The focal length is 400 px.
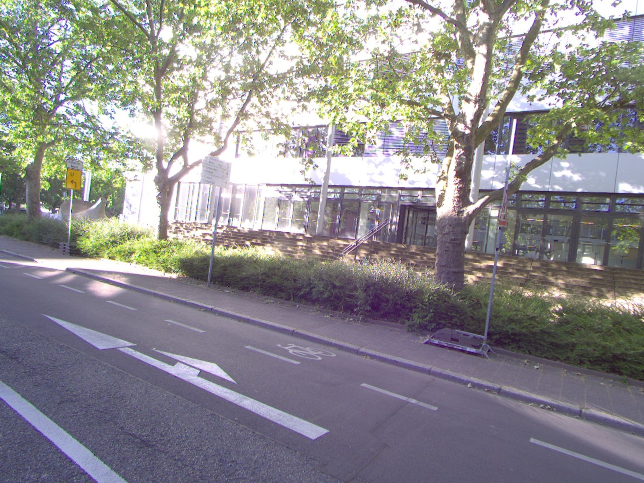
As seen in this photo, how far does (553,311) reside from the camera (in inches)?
315

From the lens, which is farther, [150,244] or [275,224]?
[275,224]

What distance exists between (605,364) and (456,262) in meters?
3.12

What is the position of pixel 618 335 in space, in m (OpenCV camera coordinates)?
(5.25, 1.60, 6.91)

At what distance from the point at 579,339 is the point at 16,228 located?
22300mm

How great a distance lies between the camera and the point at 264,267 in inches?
443

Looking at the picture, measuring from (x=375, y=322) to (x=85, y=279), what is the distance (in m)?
7.96

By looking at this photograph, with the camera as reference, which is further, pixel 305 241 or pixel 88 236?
pixel 305 241

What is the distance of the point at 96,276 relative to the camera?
11.3m

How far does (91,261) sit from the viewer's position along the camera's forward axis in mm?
14449

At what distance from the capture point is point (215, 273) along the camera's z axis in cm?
1153

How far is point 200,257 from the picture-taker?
1247 cm

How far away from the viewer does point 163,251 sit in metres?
13.4

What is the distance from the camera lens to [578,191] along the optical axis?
1778 centimetres

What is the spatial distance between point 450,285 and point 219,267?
6.68 metres

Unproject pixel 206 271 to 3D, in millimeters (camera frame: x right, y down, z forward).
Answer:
(-3428, 854, 11812)

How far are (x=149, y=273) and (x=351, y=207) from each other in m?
26.5

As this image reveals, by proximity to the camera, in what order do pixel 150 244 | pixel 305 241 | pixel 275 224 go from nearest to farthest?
pixel 150 244 → pixel 305 241 → pixel 275 224

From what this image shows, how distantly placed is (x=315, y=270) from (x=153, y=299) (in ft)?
12.7

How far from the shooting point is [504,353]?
724 cm

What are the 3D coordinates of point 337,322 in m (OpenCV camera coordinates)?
(0.35, 1.69, 8.57)

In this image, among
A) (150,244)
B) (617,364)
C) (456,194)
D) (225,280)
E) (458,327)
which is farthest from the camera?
(150,244)

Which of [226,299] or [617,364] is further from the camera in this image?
[226,299]
